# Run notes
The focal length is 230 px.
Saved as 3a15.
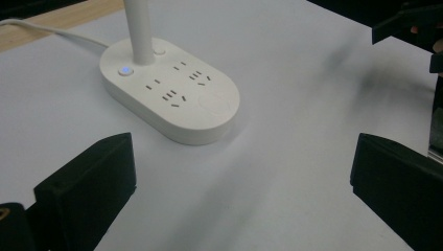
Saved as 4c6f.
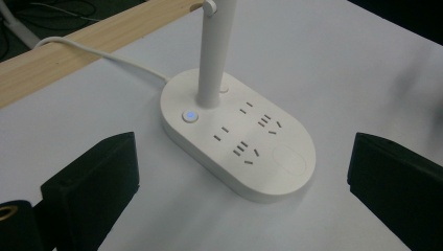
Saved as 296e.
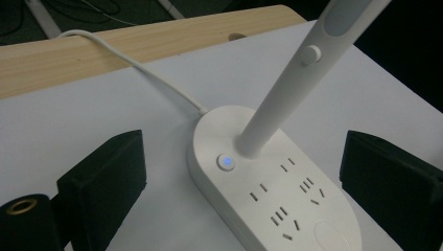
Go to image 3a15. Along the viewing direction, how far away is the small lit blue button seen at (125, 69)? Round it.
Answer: 25 cm
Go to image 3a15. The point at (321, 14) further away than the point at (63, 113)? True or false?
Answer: True
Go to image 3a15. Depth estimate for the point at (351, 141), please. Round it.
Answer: 28 cm
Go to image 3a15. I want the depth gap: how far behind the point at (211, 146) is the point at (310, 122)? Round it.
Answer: 4 cm
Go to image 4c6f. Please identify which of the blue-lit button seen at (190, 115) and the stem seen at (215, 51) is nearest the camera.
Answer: The stem
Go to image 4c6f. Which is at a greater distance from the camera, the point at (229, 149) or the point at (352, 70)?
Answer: The point at (352, 70)
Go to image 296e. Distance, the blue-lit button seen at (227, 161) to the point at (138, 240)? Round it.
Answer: 9 cm
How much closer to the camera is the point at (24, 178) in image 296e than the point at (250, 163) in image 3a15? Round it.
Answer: 7 cm
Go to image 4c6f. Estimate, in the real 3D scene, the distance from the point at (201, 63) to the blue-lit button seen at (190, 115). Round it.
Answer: 6 cm
